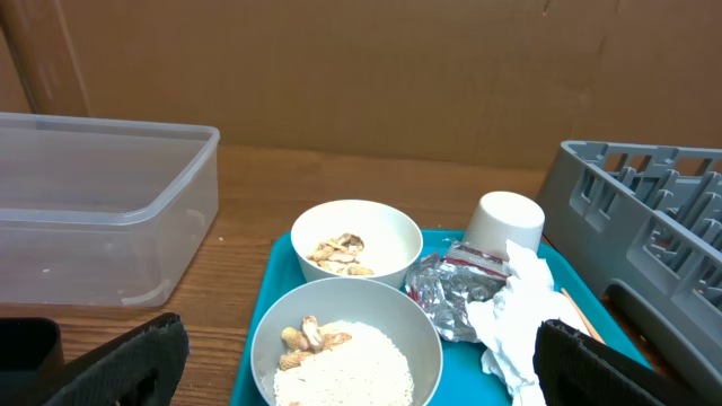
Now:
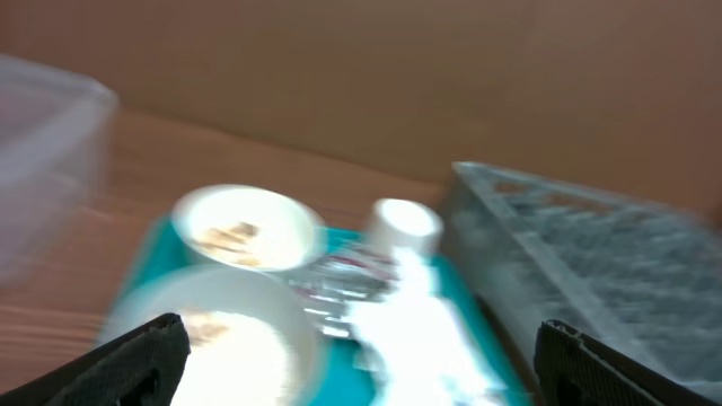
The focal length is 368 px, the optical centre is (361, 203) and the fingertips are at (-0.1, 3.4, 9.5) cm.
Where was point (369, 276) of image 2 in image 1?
[482, 276]
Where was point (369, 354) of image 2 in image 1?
[498, 358]
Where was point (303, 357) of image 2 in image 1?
[424, 362]
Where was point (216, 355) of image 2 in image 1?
[340, 365]
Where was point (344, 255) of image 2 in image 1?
[454, 256]
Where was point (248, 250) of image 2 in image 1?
[358, 261]
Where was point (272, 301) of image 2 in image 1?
[390, 308]
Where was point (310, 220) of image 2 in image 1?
[416, 224]
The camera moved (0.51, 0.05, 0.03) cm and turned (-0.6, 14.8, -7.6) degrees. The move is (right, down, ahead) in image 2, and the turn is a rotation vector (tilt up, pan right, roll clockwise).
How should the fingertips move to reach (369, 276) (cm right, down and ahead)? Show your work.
In image 1: (482, 276)
Lens distortion: small
Corrected for the turn = (482, 276) rotated by (0.6, -14.8, 7.6) degrees = (373, 277)
Shift in x = 373 − 369 = 4 px, too small to triangulate
Depth ≈ 29.3 cm
Right of the camera = (x − centre x) × depth / focal length = (369 − 361) × 29.3 / 368 = 0.6 cm
Down from the camera = (y − centre y) × depth / focal length = (276 − 203) × 29.3 / 368 = 5.8 cm
Offset = (right, down, depth) − fingertips = (0.6, 5.8, 29.3) − (-0.1, 3.4, 9.5) = (0.7, 2.4, 19.8) cm
Between the fingers? no
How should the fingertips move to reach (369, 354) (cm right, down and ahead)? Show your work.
In image 1: (498, 358)
Lens distortion: small
Corrected for the turn = (498, 358) rotated by (0.6, -14.8, 7.6) degrees = (377, 355)
Shift in x = 377 − 369 = 8 px, too small to triangulate
Depth ≈ 28.5 cm
Right of the camera = (x − centre x) × depth / focal length = (369 − 361) × 28.5 / 368 = 0.6 cm
Down from the camera = (y − centre y) × depth / focal length = (354 − 203) × 28.5 / 368 = 11.7 cm
Offset = (right, down, depth) − fingertips = (0.6, 11.7, 28.5) − (-0.1, 3.4, 9.5) = (0.7, 8.3, 19.0) cm
Between the fingers? no
